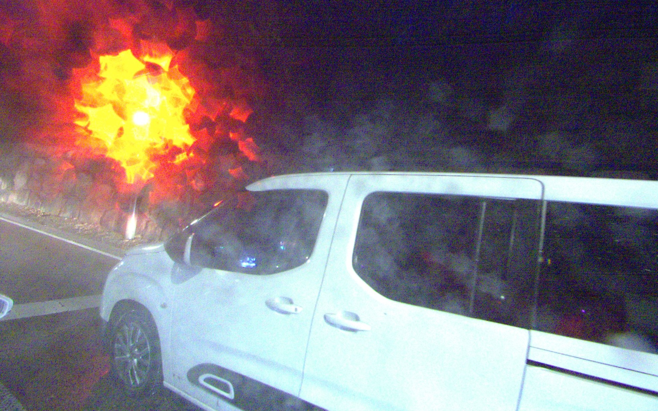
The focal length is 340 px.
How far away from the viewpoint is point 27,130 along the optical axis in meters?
22.8

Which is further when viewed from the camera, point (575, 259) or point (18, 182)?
point (18, 182)

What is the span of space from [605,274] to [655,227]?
26 cm

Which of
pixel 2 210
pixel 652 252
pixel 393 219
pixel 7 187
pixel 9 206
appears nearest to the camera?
pixel 652 252

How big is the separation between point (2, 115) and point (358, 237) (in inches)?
1271

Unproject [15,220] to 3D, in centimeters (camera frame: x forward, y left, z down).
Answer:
(1044, 974, 16)

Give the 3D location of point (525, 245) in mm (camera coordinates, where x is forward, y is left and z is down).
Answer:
(1351, -780, 120)

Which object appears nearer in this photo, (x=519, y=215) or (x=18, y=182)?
(x=519, y=215)

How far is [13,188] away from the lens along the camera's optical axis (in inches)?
534

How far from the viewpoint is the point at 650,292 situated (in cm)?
116

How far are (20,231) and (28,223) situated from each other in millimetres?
1248

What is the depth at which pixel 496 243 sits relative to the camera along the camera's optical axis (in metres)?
1.41

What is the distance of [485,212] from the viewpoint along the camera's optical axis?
1.49 m

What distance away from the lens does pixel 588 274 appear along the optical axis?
1.22 m

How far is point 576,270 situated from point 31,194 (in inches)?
655

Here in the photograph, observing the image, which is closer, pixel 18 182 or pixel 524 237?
pixel 524 237

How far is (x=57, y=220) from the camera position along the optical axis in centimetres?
1025

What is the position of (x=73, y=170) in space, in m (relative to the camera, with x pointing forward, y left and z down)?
(11.40, 8.65, -1.42)

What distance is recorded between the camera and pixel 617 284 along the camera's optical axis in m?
1.18

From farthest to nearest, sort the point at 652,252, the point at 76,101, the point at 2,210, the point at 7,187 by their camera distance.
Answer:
the point at 76,101
the point at 7,187
the point at 2,210
the point at 652,252

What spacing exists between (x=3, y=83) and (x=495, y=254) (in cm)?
3386

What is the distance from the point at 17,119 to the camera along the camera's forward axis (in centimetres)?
2205

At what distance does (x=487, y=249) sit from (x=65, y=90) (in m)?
28.3
